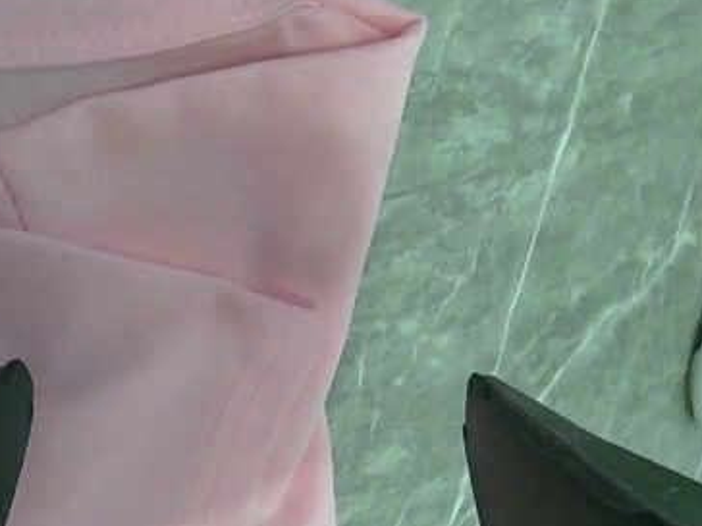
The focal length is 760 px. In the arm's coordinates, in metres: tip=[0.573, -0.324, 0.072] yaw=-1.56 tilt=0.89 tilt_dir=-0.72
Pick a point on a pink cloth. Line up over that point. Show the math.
Pink cloth: at (116, 191)
Going straight down, the gripper lands at: (145, 338)
Gap right in the image ~ -0.005 m
Gap up in the image ~ 0.035 m
Image right, in the arm's axes = (cos(yaw), sin(yaw)) = (cos(-1.56), sin(-1.56)) = (0.011, -1.000)
Image up, in the arm's axes = (-sin(yaw), cos(yaw)) = (1.000, 0.011)
Move = gap right * image right + gap up * image up = -0.005 * (0.011, -1.000) + 0.035 * (1.000, 0.011) = (0.035, 0.005) m
Target = tip + move = (0.573, -0.324) + (0.035, 0.005) = (0.608, -0.319) m
Length of the move = sqrt(0.035**2 + 0.005**2) = 0.035 m
Lined up already (within 0.02 m)? 0.035 >= 0.02, so no
